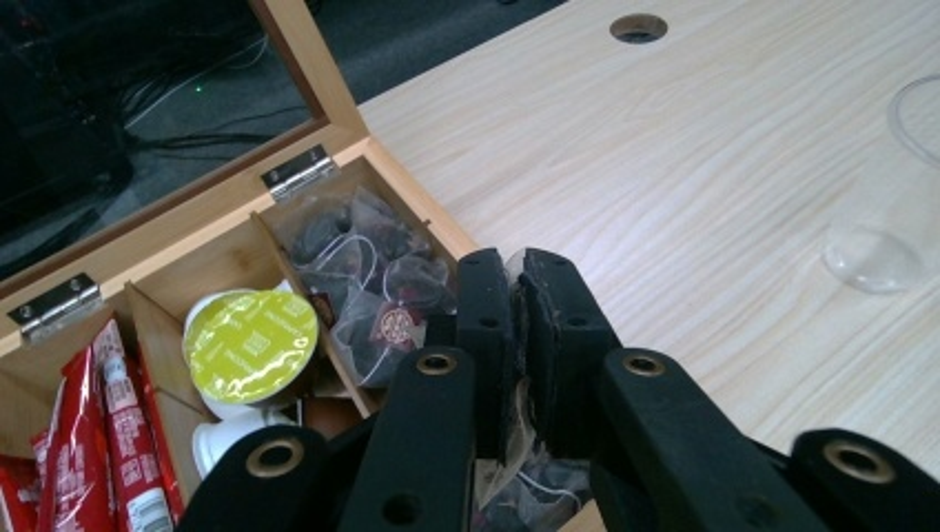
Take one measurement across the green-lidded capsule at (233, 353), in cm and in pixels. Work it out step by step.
Real size ≈ 5.4 cm
Opposite edges: (188, 365), (317, 333)
Size in the image = √((317 - 188)² + (365 - 333)²) = 133 px
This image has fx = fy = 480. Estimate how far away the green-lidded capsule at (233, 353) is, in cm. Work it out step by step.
Depth = focal length × real size / size in the image = 480 × 5.4 / 133 = 19.5 cm
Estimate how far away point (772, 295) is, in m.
0.265
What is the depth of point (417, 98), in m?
0.421
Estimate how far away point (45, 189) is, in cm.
146.9
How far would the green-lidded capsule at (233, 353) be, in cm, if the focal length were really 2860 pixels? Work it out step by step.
Depth = focal length × real size / size in the image = 2860 × 5.4 / 133 = 116.1 cm
